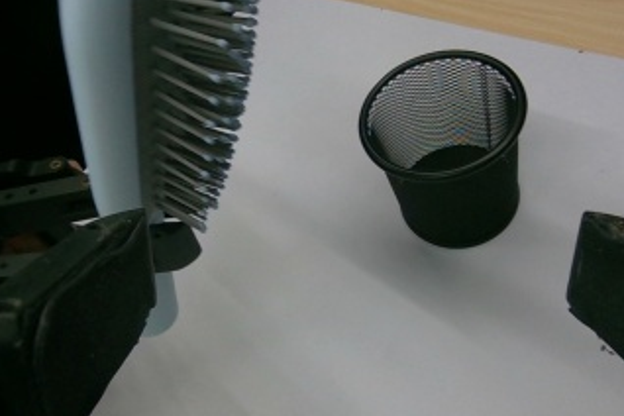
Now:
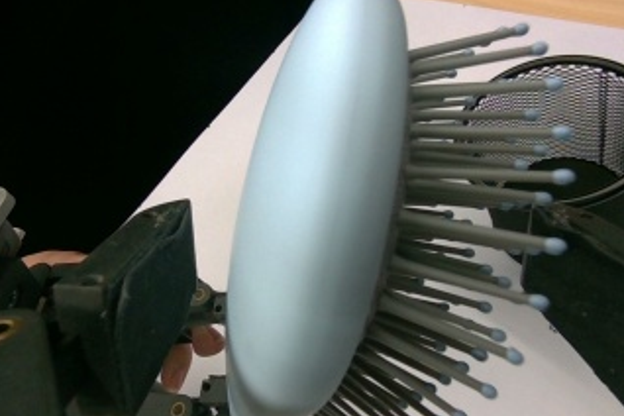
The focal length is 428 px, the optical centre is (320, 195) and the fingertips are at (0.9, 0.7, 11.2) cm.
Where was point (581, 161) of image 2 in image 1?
[473, 147]
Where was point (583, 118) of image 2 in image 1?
[472, 107]
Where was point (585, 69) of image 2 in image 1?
[469, 63]
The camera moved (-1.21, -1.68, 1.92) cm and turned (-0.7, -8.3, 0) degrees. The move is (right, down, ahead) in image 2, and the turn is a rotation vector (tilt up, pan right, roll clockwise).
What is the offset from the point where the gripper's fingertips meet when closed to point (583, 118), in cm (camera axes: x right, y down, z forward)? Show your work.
Match in image 1: (472, 107)
Lens distortion: small, but the shift is too small to rely on once the turn is undone
Depth by eye ≈ 24.3 cm
Right of the camera ≈ 15.1 cm
Down from the camera ≈ -4.4 cm
From the fingertips = (right, down, depth) - fingertips = (15.1, -4.4, 24.3) - (0.9, 0.7, 11.2) = (14.2, -5.1, 13.1) cm
Is that point where the fingertips would close? no
